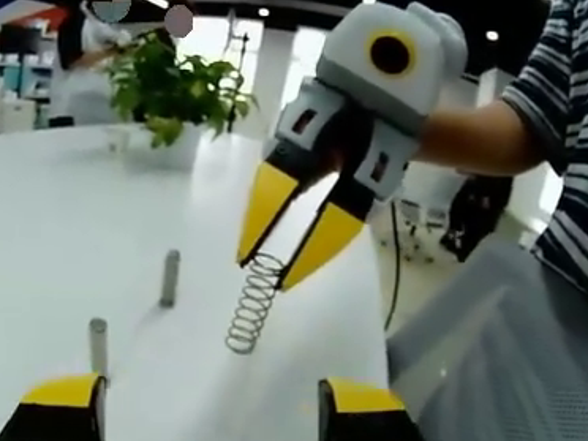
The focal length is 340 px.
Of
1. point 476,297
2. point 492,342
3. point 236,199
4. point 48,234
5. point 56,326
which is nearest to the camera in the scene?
point 56,326

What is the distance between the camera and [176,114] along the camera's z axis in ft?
2.459

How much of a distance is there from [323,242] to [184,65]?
76.1 centimetres

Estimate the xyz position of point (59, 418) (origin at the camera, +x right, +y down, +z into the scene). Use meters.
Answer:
(-0.060, 0.055, 0.063)

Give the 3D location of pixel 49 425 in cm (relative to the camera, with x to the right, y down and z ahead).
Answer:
(-6.1, 5.6, 5.8)

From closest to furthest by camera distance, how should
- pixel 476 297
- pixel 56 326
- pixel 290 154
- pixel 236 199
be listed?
pixel 290 154
pixel 56 326
pixel 476 297
pixel 236 199

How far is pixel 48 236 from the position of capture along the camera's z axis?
34.1cm

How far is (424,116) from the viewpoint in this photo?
18.8 cm

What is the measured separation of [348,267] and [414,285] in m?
2.259

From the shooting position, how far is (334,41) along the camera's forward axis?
17.8cm

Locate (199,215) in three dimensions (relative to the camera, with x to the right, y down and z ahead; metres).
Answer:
(-0.158, -0.008, 0.550)

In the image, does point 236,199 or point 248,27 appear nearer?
point 236,199

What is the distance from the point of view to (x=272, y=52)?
4720 mm

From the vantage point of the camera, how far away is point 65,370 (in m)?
0.182

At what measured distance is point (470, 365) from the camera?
27.8 centimetres

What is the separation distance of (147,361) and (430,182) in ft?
11.696

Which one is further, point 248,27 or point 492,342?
point 248,27

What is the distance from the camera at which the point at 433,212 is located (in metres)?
3.434

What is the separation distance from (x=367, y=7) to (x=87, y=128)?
1405 millimetres

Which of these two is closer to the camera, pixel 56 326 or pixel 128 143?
pixel 56 326

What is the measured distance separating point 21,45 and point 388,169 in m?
4.205

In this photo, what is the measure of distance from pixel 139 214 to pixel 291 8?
5.103m

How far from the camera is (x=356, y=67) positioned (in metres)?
0.181
